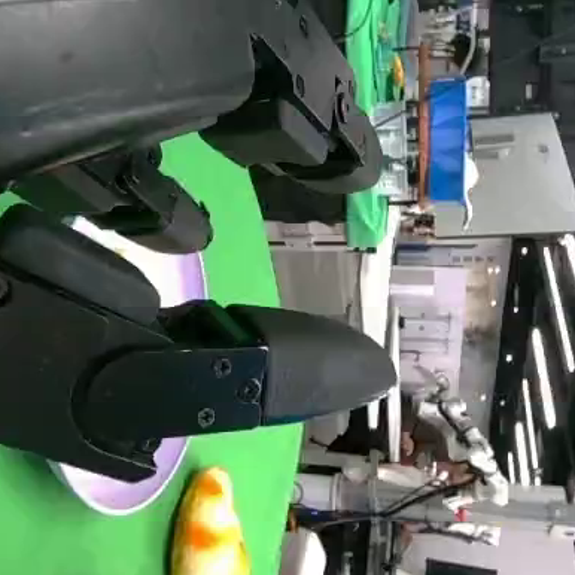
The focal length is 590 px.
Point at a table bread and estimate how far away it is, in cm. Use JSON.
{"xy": [207, 537], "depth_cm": 42.5}
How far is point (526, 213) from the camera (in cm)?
144.6
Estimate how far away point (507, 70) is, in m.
2.330
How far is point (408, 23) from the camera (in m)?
1.699
